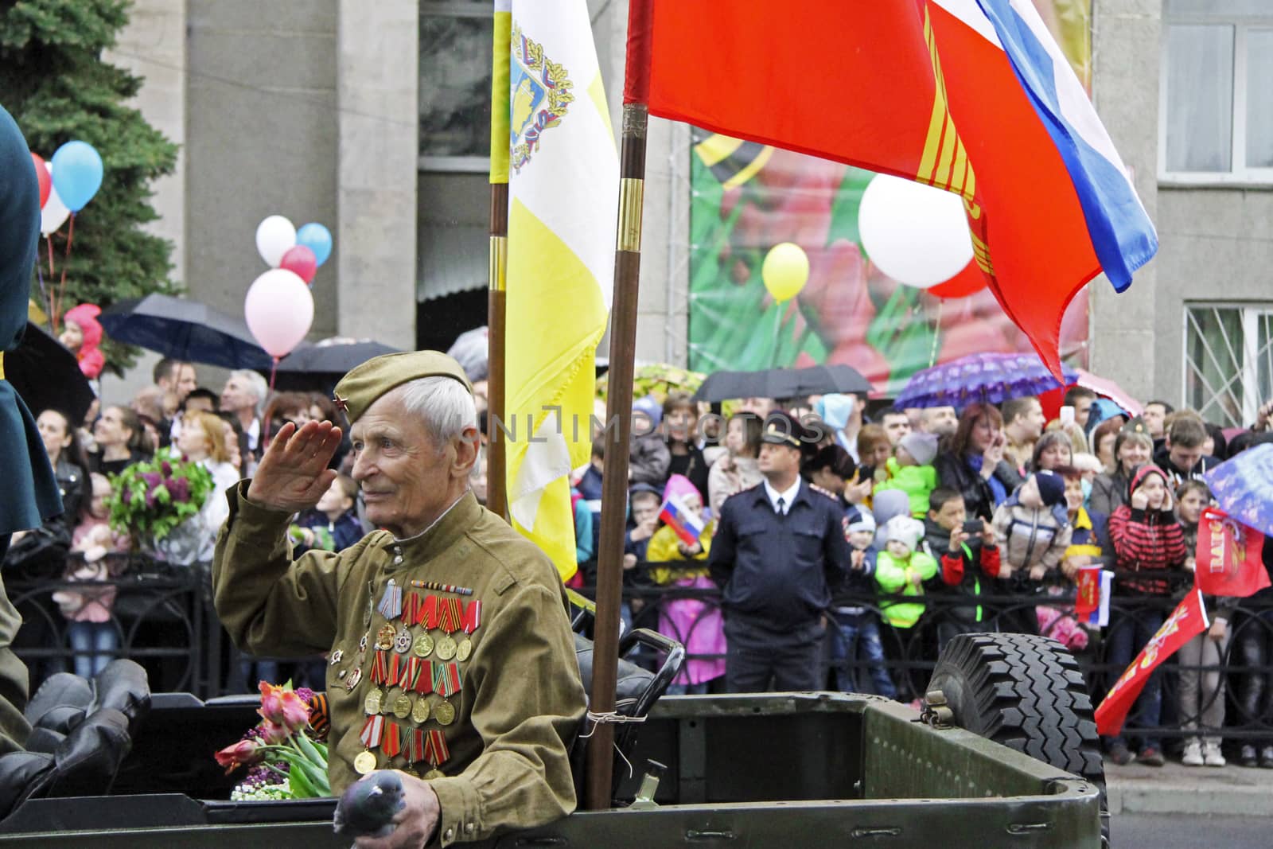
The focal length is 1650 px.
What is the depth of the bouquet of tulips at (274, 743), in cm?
392.0
